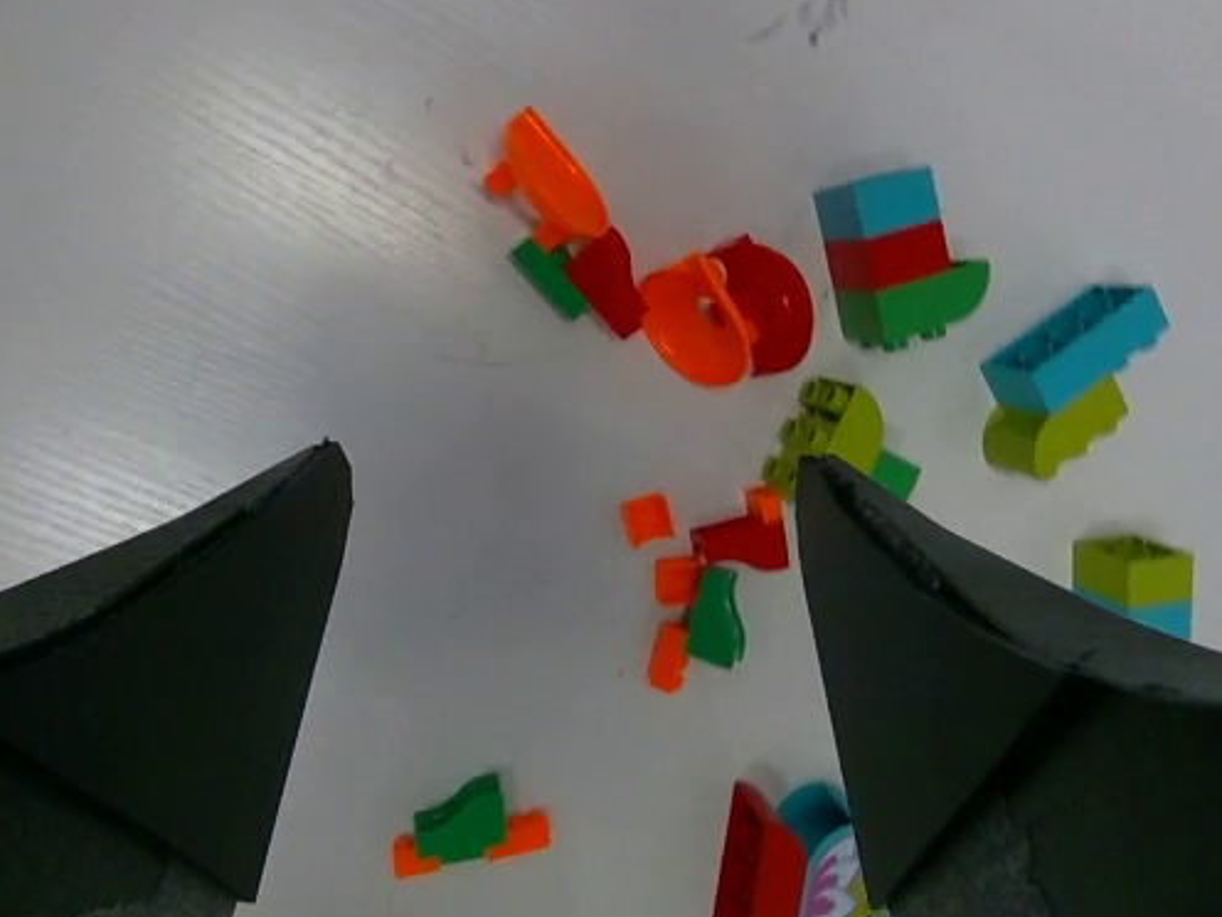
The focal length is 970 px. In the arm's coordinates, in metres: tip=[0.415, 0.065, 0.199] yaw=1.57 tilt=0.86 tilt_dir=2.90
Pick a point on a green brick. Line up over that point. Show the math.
Green brick: pixel (1129, 570)
Where the gripper would land: (450, 369)
Offset right in the image ≈ 0.262 m
Offset up in the image ≈ -0.081 m
Image right, in the arm's axes = (cos(yaw), sin(yaw)) = (cos(1.57), sin(1.57)) = (0.001, 1.000)
Image up, in the arm's axes = (-sin(yaw), cos(yaw)) = (-1.000, 0.001)
Move = offset right × image right + offset up × image up = 0.262 × (0.001, 1.000) + (-0.081) × (-1.000, 0.001) = (0.081, 0.262) m
Goal = tip + move = (0.415, 0.065) + (0.081, 0.262) = (0.496, 0.327) m
Length of the move = √(0.081² + 0.262²) = 0.274 m
Lined up already (within 0.02 m)? 0.274 ≥ 0.02, so no
